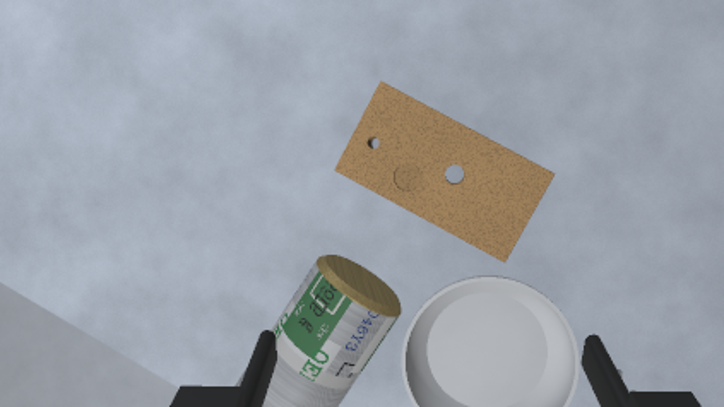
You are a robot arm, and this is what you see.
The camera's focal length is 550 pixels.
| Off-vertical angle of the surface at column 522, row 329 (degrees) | 90 |
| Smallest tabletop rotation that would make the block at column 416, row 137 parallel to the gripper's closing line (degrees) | 27 |
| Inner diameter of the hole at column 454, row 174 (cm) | 1.3 |
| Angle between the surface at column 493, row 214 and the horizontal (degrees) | 0 |
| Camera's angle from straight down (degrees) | 10 |
